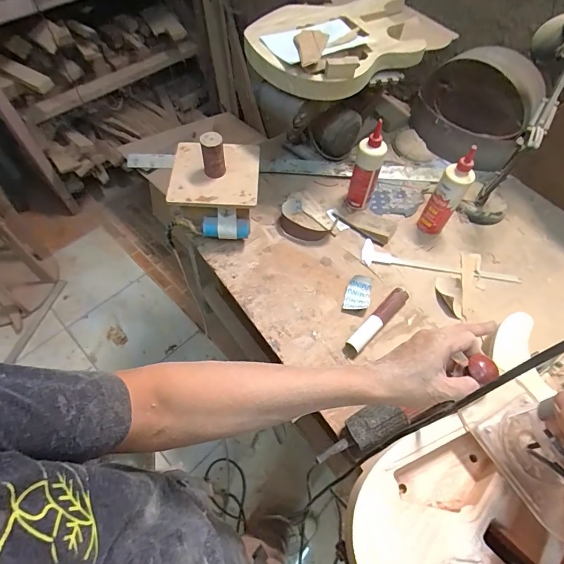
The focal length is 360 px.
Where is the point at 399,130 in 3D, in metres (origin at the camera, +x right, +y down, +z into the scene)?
(0.375, -0.483, 1.146)

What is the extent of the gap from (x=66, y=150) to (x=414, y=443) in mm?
1621

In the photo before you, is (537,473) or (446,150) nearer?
(537,473)

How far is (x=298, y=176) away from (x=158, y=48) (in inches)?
43.75

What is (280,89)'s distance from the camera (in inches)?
31.33

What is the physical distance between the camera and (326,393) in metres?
0.375

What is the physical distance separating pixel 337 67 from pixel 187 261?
1.142 m

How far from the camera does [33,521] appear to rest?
0.199 metres

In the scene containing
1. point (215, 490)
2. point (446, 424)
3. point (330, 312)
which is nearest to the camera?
point (446, 424)

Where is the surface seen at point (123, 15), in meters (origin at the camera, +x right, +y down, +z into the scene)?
(-0.599, -1.010, 1.360)

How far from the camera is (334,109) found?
3.183 ft

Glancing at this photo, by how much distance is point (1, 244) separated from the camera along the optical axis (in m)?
1.502

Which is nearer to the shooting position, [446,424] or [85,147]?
[446,424]

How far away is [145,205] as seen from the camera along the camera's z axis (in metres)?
1.723

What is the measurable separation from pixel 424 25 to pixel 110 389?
1.202m

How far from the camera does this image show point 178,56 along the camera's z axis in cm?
169.8

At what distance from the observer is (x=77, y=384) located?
0.283m

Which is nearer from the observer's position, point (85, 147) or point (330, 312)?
point (330, 312)

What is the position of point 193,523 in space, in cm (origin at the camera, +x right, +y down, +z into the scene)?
(-9.6, 26.2, 39.0)

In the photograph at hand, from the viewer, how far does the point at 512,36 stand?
3.236 ft

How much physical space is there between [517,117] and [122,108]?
154.9 centimetres

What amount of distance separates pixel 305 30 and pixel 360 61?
0.170 m

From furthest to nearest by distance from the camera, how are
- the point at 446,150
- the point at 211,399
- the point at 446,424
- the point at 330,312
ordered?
the point at 446,150, the point at 330,312, the point at 446,424, the point at 211,399
